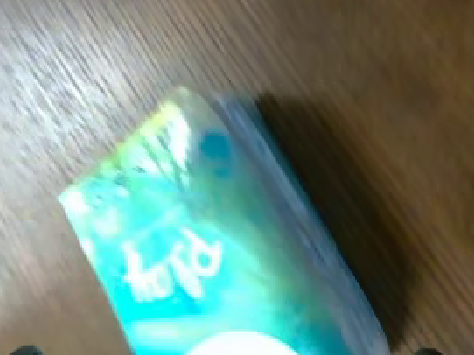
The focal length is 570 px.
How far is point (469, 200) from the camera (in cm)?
12.2
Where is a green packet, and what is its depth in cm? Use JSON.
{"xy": [254, 334], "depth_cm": 11.8}
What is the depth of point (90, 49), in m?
0.179
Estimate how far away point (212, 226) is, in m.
0.121
